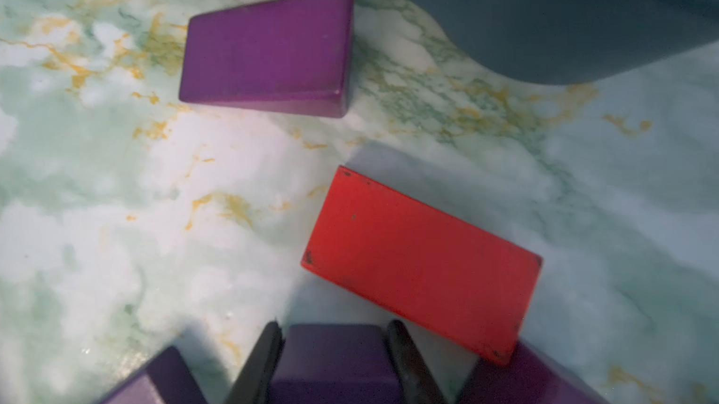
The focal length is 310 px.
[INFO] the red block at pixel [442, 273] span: 0.06 m
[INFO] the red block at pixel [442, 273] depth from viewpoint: 0.09 m
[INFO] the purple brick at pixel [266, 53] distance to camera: 0.10 m
